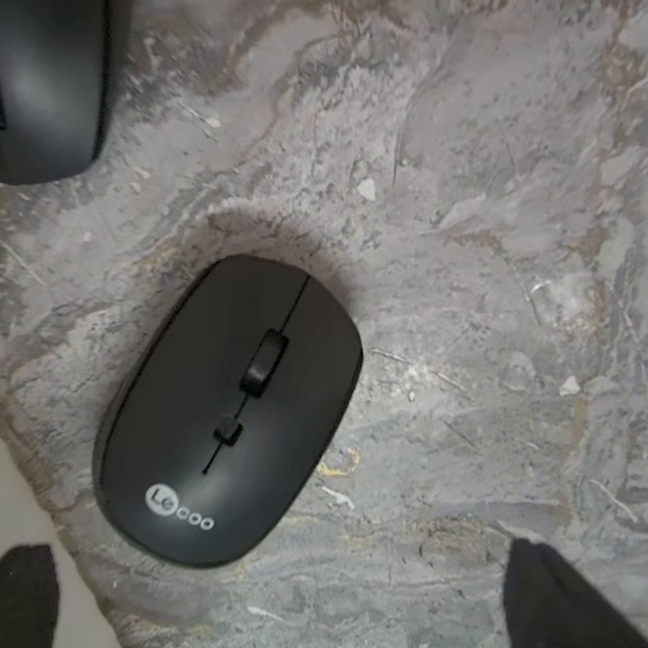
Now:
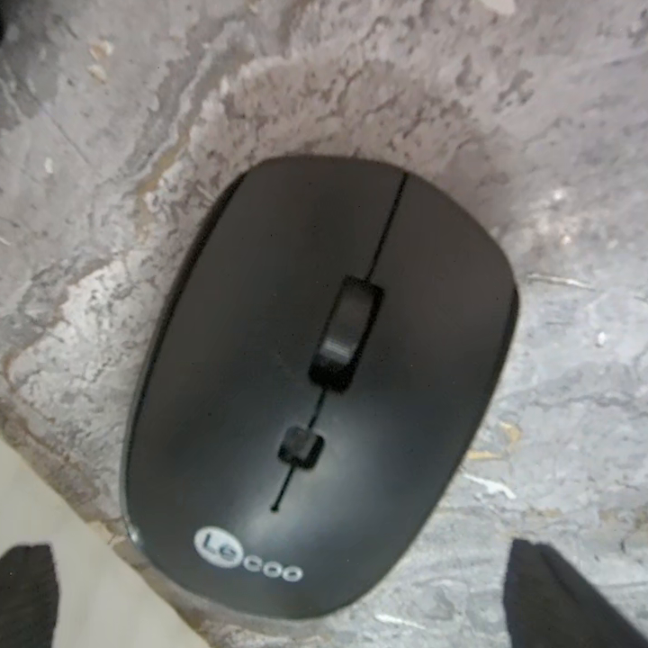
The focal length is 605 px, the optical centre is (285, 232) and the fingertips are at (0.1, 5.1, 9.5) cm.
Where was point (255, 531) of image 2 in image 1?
[189, 487]
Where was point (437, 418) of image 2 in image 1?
[309, 427]
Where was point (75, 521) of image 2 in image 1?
[35, 507]
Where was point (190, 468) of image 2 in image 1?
[152, 440]
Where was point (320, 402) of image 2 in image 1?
[243, 403]
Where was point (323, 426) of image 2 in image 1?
[243, 418]
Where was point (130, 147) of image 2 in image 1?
[144, 234]
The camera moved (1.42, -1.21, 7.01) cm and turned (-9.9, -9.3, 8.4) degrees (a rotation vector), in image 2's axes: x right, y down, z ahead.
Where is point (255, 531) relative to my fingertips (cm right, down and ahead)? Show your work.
Match in image 1: (189, 487)
Lens distortion: small
Corrected for the turn = (189, 487) rotated by (9.9, 9.3, -8.4) degrees = (319, 373)
Shift in y = 373 - 531 = -158 px
Pixels from centre = 373 - 232 = 141 px
Depth = (focal length · move down - pixels from centre · move ahead) / shift = (605 · (-1.21) - 141 · 7.01) / (-158) = (-732.05 - 988.41) / (-158) = -1720.46 / (-158) = 10.9 cm
Right of the camera ≈ -0.5 cm
Down from the camera ≈ 5.0 cm
Offset = (right, down, depth) - fingertips = (-0.5, 5.0, 10.9) - (0.1, 5.1, 9.5) = (-0.6, -0.1, 1.4) cm
Between the fingers? maybe
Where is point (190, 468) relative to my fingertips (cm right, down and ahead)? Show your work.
Match in image 1: (152, 440)
Lens distortion: small
Corrected for the turn = (152, 440) rotated by (9.9, 9.3, -8.4) degrees = (278, 335)
Shift in y = 335 - 468 = -133 px
Pixels from centre = 335 - 232 = 103 px
Depth = (focal length · move down - pixels from centre · move ahead) / shift = (605 · (-1.21) - 103 · 7.01) / (-133) = (-732.05 - 722.03) / (-133) = -1454.08 / (-133) = 10.9 cm
Right of the camera ≈ -1.7 cm
Down from the camera ≈ 4.0 cm
Offset = (right, down, depth) - fingertips = (-1.7, 4.0, 10.9) - (0.1, 5.1, 9.5) = (-1.8, -1.1, 1.4) cm
Between the fingers? no
